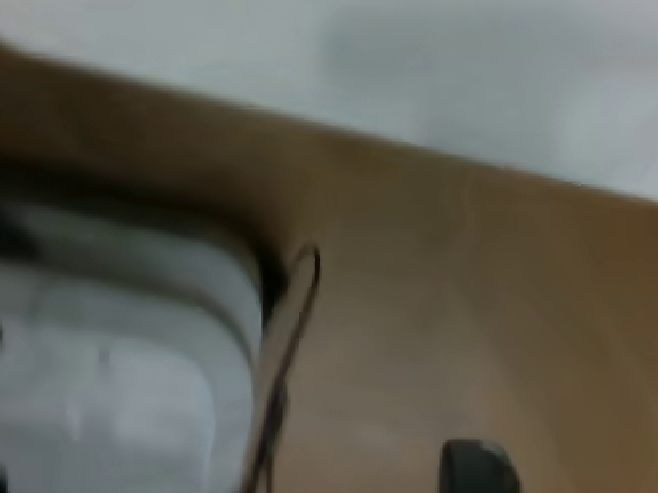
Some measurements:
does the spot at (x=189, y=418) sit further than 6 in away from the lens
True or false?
True
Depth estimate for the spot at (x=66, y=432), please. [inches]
It's 15.8 in away.
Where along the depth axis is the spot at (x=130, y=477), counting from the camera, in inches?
I'd estimate 16.0 in.
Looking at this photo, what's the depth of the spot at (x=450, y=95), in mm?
Looks like 368 mm.
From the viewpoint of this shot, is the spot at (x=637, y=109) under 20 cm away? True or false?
False
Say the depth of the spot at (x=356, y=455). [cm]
That's 46.0 cm.
